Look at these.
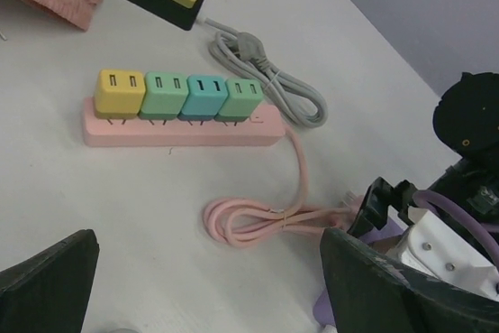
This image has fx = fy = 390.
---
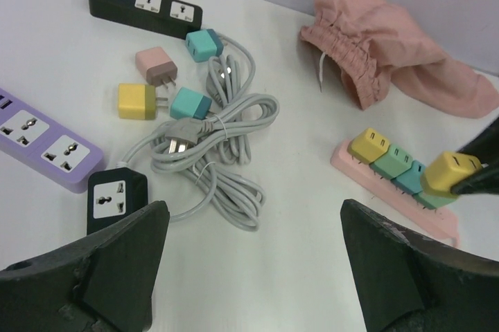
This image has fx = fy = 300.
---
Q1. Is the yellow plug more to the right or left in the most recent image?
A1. right

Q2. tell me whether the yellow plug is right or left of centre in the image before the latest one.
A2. left

